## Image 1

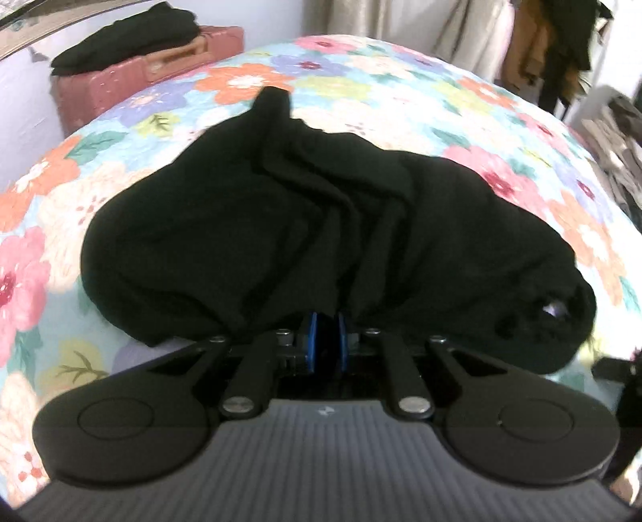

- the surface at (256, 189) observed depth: 24 centimeters.
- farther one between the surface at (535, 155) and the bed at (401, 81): The bed at (401, 81).
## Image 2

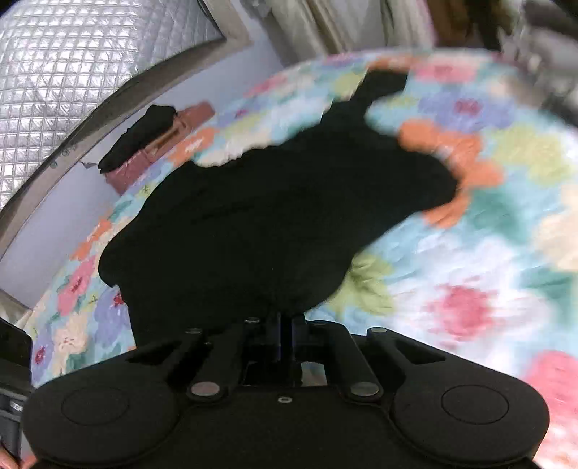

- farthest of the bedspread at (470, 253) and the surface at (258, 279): The surface at (258, 279).
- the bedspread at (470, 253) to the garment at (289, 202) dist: 20 centimeters.
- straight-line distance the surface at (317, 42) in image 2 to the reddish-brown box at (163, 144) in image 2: 98 centimeters.
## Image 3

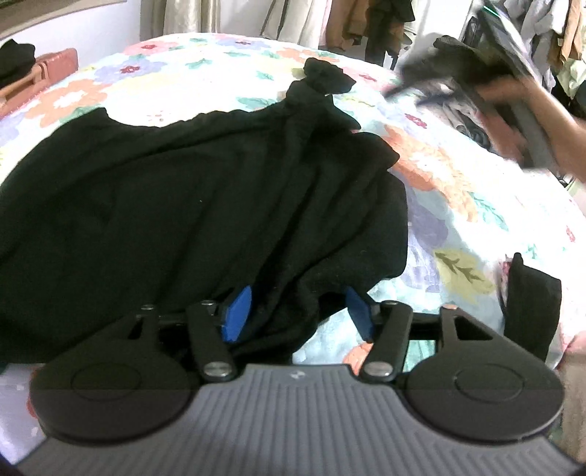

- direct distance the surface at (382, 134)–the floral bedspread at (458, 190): 13 centimeters.
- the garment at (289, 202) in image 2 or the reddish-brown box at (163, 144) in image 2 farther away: The reddish-brown box.
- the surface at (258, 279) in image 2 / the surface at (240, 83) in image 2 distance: 135 centimeters.
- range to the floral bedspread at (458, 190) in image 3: 31 centimeters.
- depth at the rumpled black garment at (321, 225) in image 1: 23 centimeters.
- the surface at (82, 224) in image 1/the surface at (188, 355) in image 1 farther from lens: The surface at (82, 224) in image 1.
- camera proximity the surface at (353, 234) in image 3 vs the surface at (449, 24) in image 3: The surface at (353, 234) in image 3.
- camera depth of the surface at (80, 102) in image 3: 29 centimeters.
